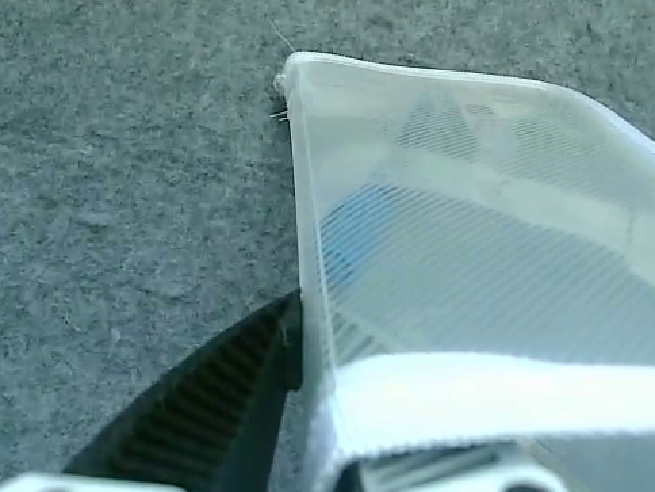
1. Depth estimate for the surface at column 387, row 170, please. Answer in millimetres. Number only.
234
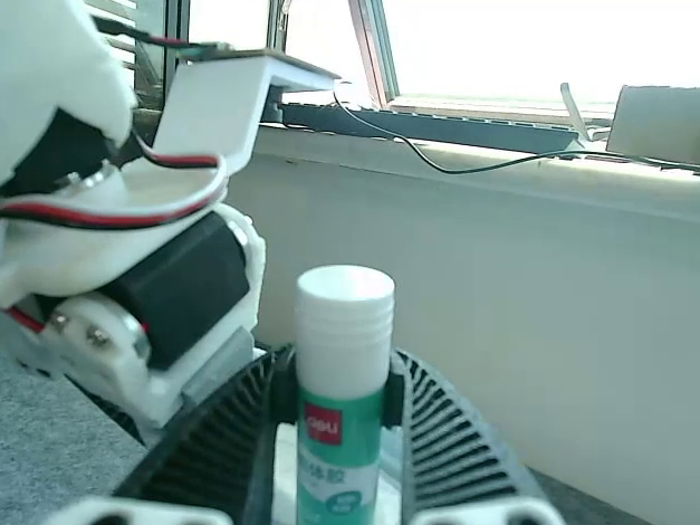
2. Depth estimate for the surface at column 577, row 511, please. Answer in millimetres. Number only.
399
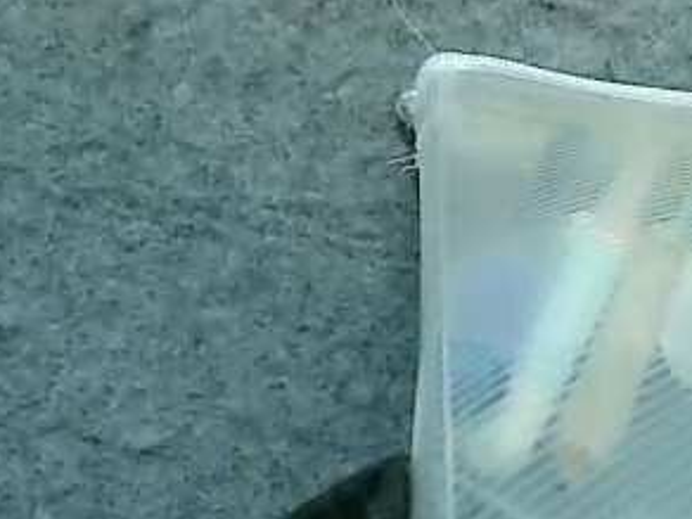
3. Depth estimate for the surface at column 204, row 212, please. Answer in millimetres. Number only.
276
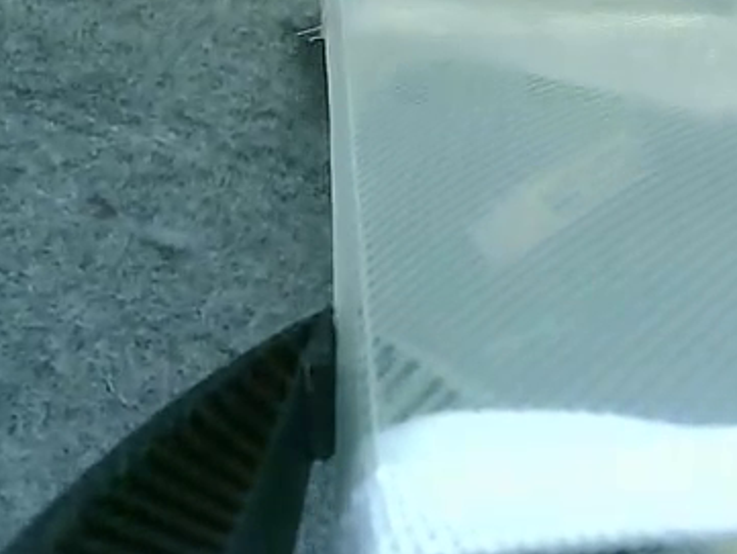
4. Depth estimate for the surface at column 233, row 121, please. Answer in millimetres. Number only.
284
